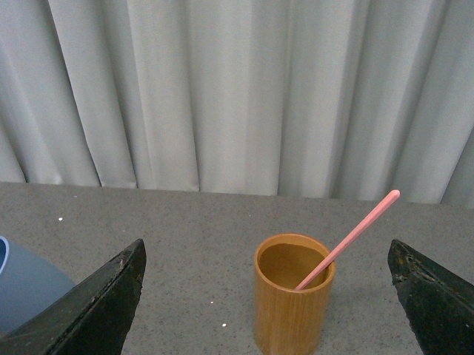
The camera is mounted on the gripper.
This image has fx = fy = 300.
Q1. you need to point at the cup located at (289, 314) - up or down in your camera picture?
A1. down

Q2. Left or right of the claw is the cup located at (289, 314)?
A2. right

Q3. fingertips to the cup located at (289, 314), forward component along the gripper's pointing direction only? Answer in m.
A3. 0.111

